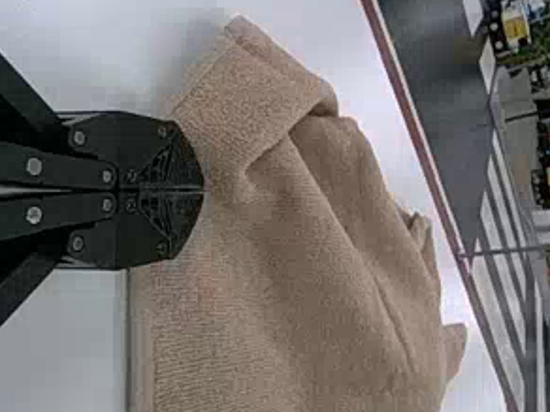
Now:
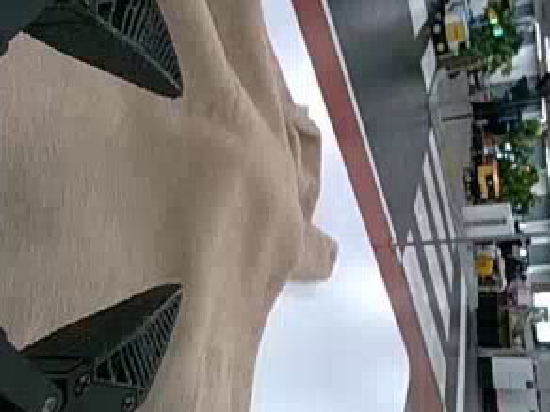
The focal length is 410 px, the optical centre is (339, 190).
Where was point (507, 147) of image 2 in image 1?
out of view
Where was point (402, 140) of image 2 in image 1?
[464, 144]
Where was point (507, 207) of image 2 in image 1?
out of view
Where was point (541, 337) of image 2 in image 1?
out of view
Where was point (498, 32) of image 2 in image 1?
out of view
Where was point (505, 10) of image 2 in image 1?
out of view
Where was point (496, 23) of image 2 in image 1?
out of view
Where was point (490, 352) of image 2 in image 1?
out of view
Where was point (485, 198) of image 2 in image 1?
out of view
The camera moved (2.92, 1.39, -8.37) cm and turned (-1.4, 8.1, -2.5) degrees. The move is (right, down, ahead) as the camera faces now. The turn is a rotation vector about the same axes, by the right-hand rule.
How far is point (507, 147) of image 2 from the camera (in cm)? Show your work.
Same point in image 1: out of view, so can't triangulate
Depth ≈ 1296.3 cm
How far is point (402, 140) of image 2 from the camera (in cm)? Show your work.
Same point in image 1: (464, 144)
Lens distortion: small
With the camera's turn undone = (464, 144) rotated by (1.4, -8.1, 2.5) degrees = (405, 140)
Parallax in x = 405 − 402 = 3 px, too small to triangulate
Depth ≈ 461.5 cm
